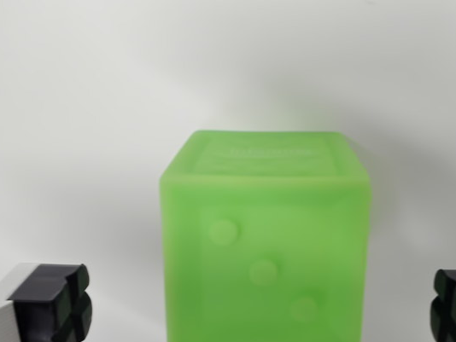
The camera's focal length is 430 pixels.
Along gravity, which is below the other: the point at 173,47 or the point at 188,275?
point at 173,47
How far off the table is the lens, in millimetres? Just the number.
153
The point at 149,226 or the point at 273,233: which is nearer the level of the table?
point at 149,226
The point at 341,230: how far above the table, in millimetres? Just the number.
55
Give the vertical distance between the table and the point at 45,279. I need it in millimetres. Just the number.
67
